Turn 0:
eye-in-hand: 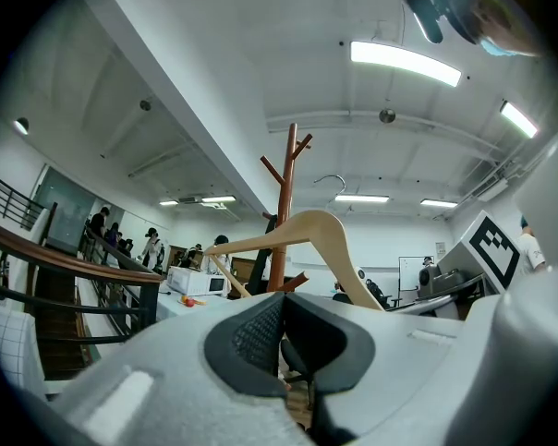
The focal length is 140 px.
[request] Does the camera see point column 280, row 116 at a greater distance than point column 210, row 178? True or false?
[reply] false
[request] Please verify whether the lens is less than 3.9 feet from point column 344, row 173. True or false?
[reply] false
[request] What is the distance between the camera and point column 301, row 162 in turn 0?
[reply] roughly 10 feet
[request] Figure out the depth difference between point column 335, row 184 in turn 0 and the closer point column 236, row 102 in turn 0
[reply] roughly 6 feet
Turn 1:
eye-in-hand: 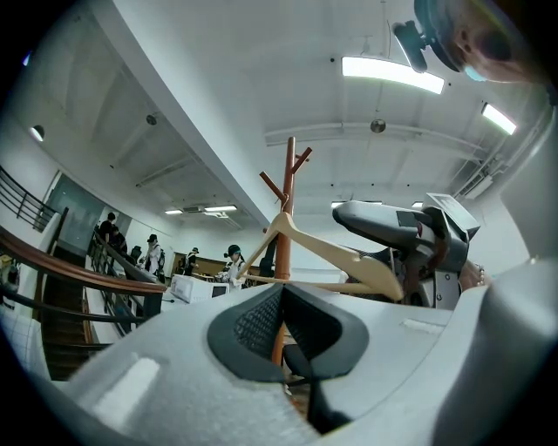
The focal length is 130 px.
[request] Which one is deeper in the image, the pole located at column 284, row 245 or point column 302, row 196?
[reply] point column 302, row 196
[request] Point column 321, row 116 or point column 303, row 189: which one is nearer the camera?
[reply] point column 321, row 116
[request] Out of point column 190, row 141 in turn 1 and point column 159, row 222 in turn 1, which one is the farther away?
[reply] point column 159, row 222 in turn 1
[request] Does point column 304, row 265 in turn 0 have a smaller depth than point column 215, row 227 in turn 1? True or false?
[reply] true
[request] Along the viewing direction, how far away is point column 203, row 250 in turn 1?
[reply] roughly 15 feet
